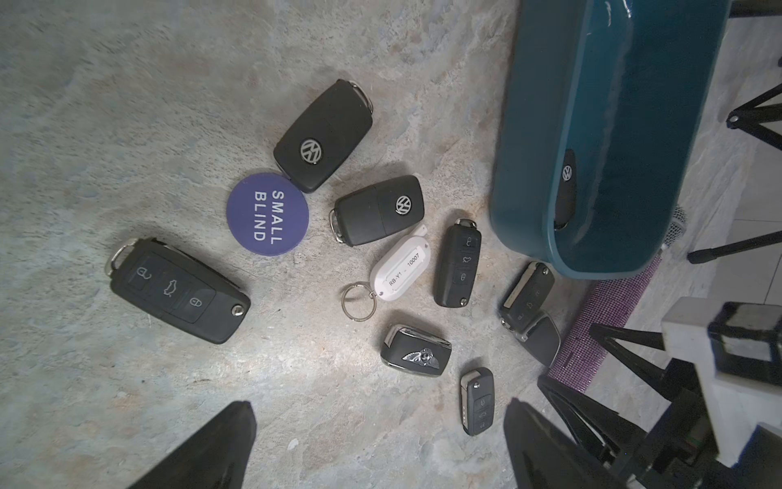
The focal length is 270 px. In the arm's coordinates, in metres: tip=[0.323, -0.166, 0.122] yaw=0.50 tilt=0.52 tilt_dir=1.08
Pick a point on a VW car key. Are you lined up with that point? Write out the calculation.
VW car key: at (161, 279)
Going straight down, the gripper lands at: (314, 303)
Offset right in the picture ≈ -0.079 m
Offset up in the picture ≈ 0.030 m
Picture right, in the arm's axes = (cos(yaw), sin(yaw)) = (cos(0.50), sin(0.50)) = (0.878, 0.479)
Picture up, in the arm's axes = (-sin(yaw), cos(yaw)) = (-0.479, 0.878)
Move = offset right × picture right + offset up × picture up = -0.079 × (0.878, 0.479) + 0.030 × (-0.479, 0.878) = (-0.084, -0.012) m
New position = tip + move = (0.323, -0.166) + (-0.084, -0.012) = (0.239, -0.178) m
Distance to move = √((-0.084)² + (-0.012)²) = 0.085 m
Lined up (within 0.02 m)? 0.085 ≥ 0.02, so no
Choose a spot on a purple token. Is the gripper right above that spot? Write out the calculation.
Purple token: at (267, 211)
Going straight down, the gripper lands at: (314, 303)
Offset right in the picture ≈ -0.026 m
Offset up in the picture ≈ 0.060 m
Picture right, in the arm's axes = (cos(yaw), sin(yaw)) = (cos(0.50), sin(0.50)) = (0.878, 0.479)
Picture up, in the arm's axes = (-sin(yaw), cos(yaw)) = (-0.479, 0.878)
Move = offset right × picture right + offset up × picture up = -0.026 × (0.878, 0.479) + 0.060 × (-0.479, 0.878) = (-0.052, 0.040) m
New position = tip + move = (0.323, -0.166) + (-0.052, 0.040) = (0.271, -0.126) m
Distance to move = √((-0.052)² + 0.040²) = 0.066 m
Lined up (within 0.02 m)? 0.066 ≥ 0.02, so no
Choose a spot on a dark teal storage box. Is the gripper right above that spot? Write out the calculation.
Dark teal storage box: at (612, 67)
Going straight down, the gripper lands at: (314, 303)
Offset right in the picture ≈ 0.291 m
Offset up in the picture ≈ 0.183 m
Picture right, in the arm's axes = (cos(yaw), sin(yaw)) = (cos(0.50), sin(0.50)) = (0.878, 0.479)
Picture up, in the arm's axes = (-sin(yaw), cos(yaw)) = (-0.479, 0.878)
Move = offset right × picture right + offset up × picture up = 0.291 × (0.878, 0.479) + 0.183 × (-0.479, 0.878) = (0.168, 0.300) m
New position = tip + move = (0.323, -0.166) + (0.168, 0.300) = (0.491, 0.134) m
Distance to move = √(0.168² + 0.300²) = 0.344 m
Lined up (within 0.02 m)? 0.344 ≥ 0.02, so no
